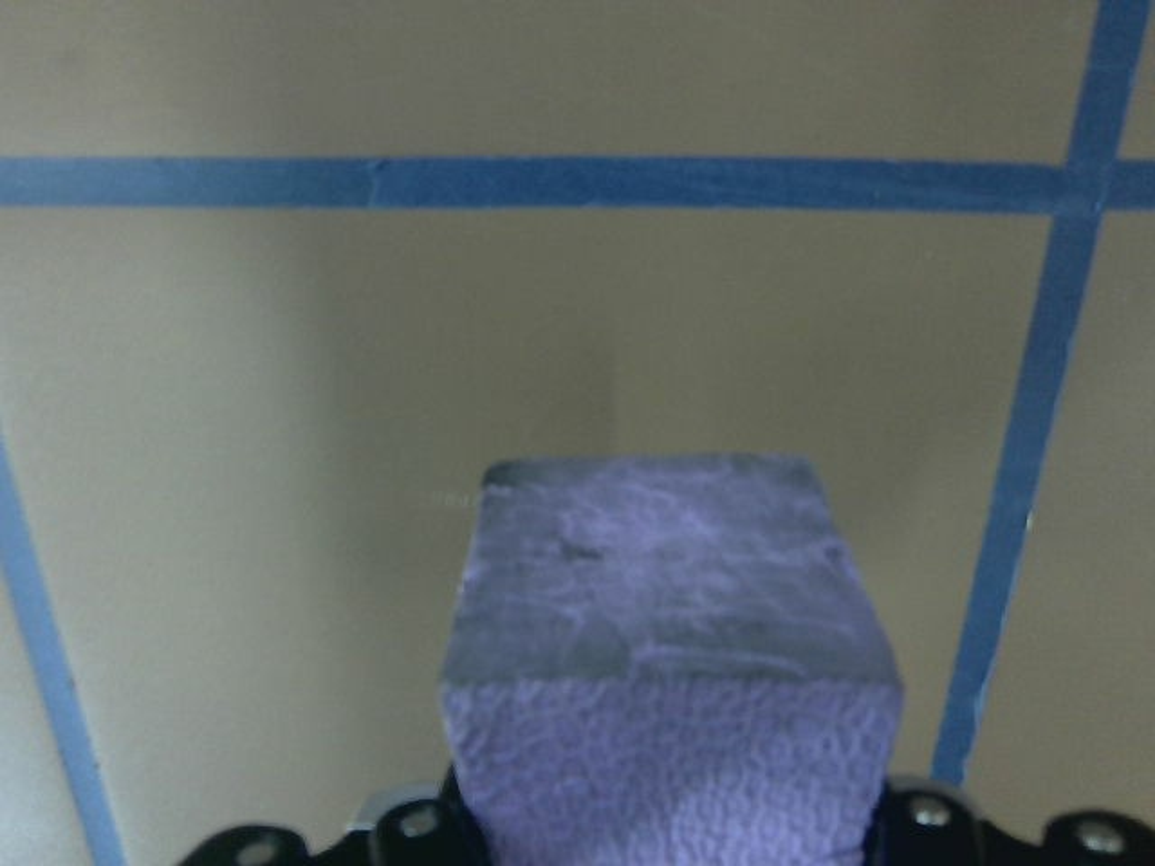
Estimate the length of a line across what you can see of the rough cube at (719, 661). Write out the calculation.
Physical span ~ 5.6 cm
Edges: (444, 661), (894, 661)
Apparent span = 894 - 444 = 450 px
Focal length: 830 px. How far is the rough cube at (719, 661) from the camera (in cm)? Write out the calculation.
Depth = focal length * physical span / apparent span = 830 * 5.6 / 450 = 10.3 cm
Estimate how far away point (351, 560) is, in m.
0.205
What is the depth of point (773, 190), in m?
0.168
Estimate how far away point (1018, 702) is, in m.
0.217
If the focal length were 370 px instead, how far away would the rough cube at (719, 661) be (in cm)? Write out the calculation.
Depth = focal length * physical span / apparent span = 370 * 5.6 / 450 = 4.6 cm
